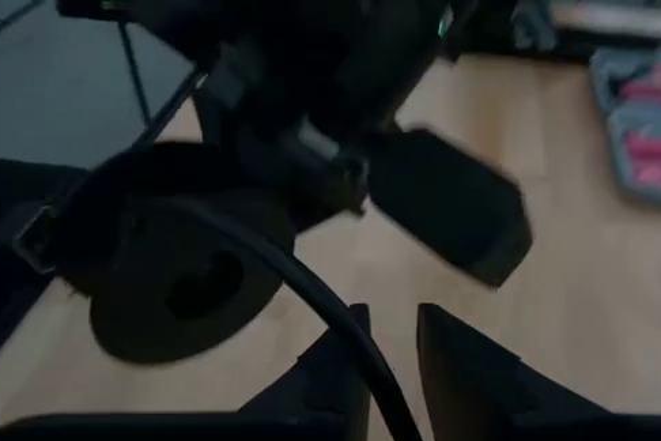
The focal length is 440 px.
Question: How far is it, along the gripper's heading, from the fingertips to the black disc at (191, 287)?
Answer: 2.5 centimetres

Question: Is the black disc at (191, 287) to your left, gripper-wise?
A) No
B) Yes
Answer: B) Yes

